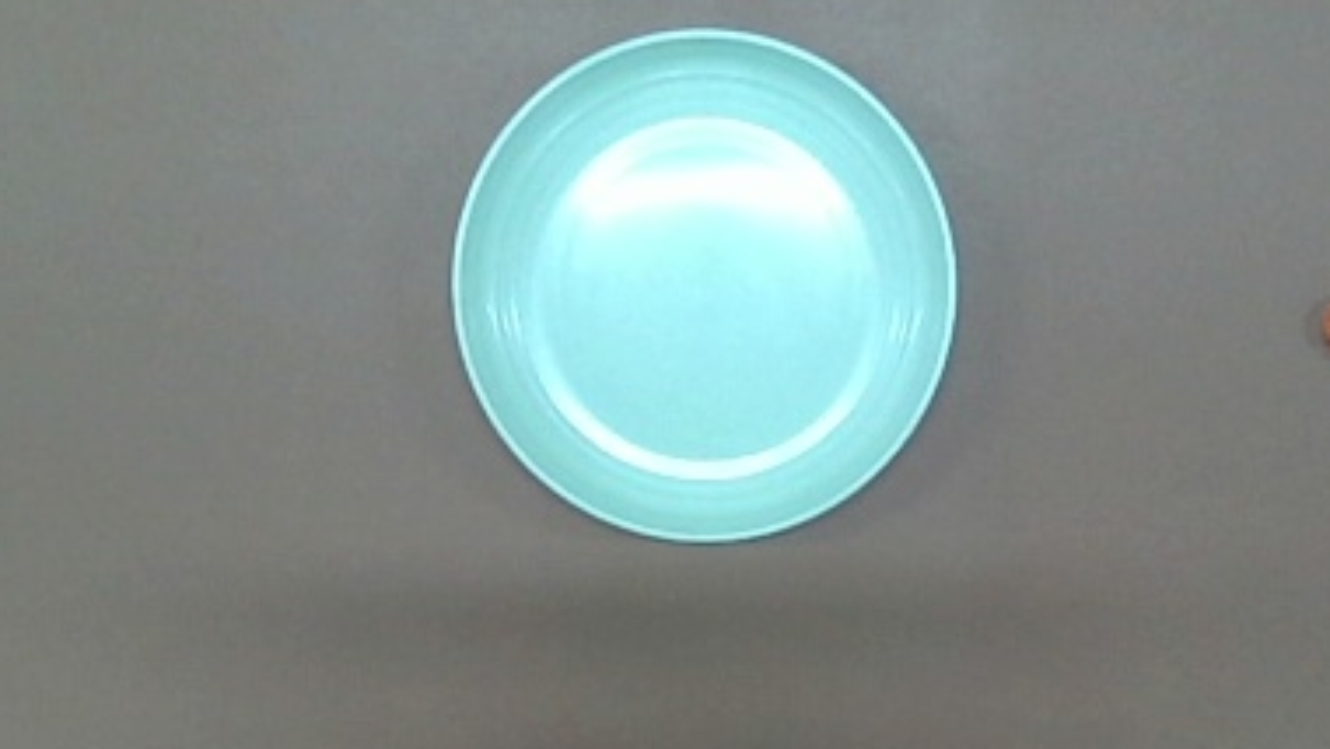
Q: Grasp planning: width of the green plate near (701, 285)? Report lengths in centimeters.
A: Best guess: 19.4 cm.
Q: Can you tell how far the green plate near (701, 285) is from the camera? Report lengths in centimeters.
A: Approximately 54.7 cm.
